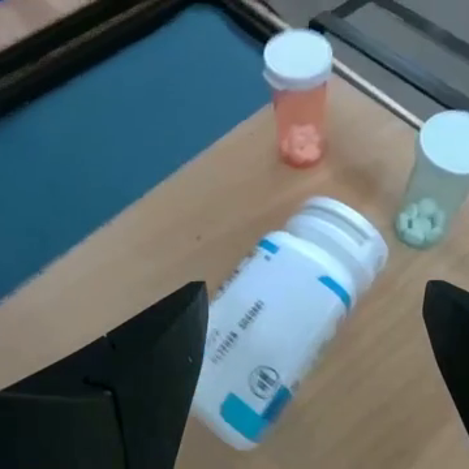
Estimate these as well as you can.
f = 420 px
fingertips to the pink bottle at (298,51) under 5 centimetres? Yes or no?
No.
